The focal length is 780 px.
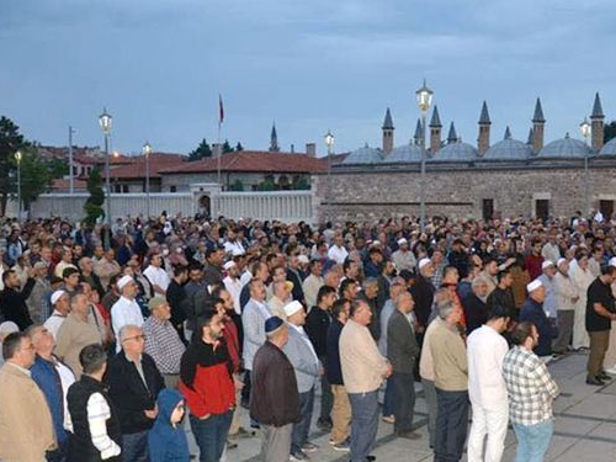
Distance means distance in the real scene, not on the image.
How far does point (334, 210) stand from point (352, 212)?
1026 millimetres

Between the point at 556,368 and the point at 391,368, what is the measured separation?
18.0ft

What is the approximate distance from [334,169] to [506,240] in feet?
95.7

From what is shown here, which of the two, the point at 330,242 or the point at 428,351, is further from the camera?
the point at 330,242

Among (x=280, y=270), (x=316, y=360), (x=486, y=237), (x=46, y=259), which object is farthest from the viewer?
(x=486, y=237)

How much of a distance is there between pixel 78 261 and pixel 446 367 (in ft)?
28.6

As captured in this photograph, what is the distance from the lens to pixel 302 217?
40.7 metres

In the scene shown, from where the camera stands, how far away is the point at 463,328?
9.01 meters

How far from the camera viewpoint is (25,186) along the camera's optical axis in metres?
54.4

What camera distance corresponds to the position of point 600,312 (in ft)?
36.1

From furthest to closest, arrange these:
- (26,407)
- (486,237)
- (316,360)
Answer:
(486,237)
(316,360)
(26,407)

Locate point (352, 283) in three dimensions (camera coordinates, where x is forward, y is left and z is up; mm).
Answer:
(9790, -565, -665)

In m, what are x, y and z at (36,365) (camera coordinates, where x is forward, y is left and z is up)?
(6.85, 2.35, -1.16)

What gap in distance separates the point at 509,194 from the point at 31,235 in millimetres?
26620

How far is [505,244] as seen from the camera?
1669 centimetres

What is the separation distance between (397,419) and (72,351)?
3736 mm

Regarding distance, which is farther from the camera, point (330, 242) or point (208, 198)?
point (208, 198)

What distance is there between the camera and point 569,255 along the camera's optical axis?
1494cm

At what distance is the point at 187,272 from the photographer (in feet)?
39.3

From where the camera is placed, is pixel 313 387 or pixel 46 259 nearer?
pixel 313 387

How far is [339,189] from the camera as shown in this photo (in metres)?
44.9

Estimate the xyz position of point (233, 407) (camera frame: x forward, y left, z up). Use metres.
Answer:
(7.24, 0.69, -1.63)

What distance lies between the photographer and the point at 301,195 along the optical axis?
40918 millimetres
